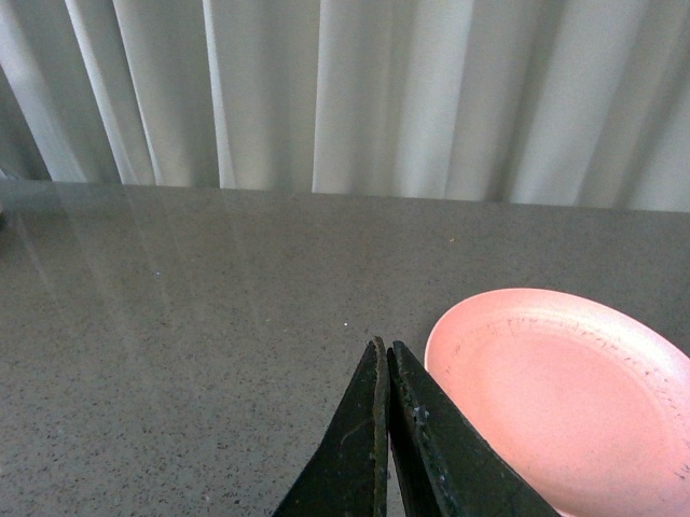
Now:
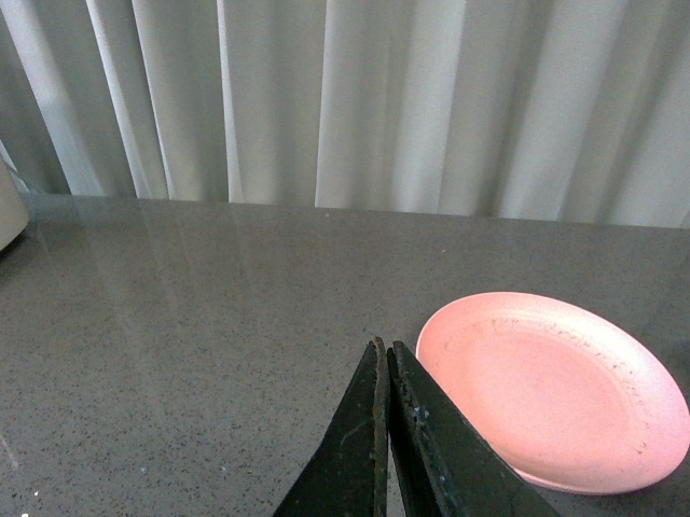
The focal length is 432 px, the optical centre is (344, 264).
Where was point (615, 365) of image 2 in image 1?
[647, 372]
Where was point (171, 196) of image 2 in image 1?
[158, 180]
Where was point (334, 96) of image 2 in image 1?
[332, 70]
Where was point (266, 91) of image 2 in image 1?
[257, 65]
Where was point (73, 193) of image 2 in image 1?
[53, 179]
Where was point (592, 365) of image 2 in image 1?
[621, 371]
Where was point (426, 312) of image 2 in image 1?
[434, 310]
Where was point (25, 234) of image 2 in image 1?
[2, 223]
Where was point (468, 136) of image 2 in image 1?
[479, 114]
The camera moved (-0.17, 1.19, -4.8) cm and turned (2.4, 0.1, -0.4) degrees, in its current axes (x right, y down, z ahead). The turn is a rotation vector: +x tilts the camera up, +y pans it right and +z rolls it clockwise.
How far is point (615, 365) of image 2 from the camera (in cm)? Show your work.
Same point in image 1: (647, 372)
Lens distortion: small
Corrected for the turn = (647, 372) rotated by (-2.4, -0.1, 0.4) degrees = (649, 393)
Parallax in x = 649 - 615 = 34 px
Pixels from centre = 649 - 344 = 305 px
Depth = (focal length · move right - pixels from centre · move ahead) / parallax = (432 · (-0.17) - 305 · (-4.8)) / 34 = (-73.44 - (-1464)) / 34 = 1390.56 / 34 = 40.9 cm
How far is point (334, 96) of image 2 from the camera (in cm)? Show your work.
Same point in image 1: (332, 70)
Lens distortion: small
Corrected for the turn = (332, 70) rotated by (-2.4, -0.1, 0.4) degrees = (333, 91)
Parallax in y = 91 - 96 = -5 px, too small to triangulate
Estimated depth ≈ 61.1 cm
